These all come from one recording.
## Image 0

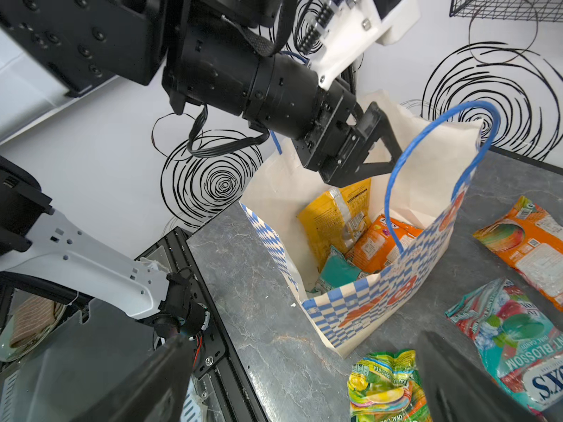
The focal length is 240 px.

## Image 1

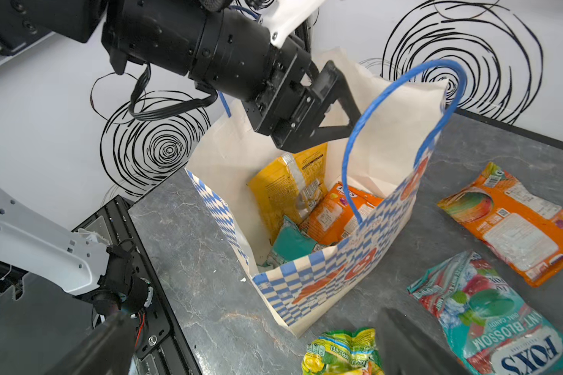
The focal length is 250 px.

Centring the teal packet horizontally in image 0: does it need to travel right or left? Left.
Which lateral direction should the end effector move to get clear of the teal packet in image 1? Left.
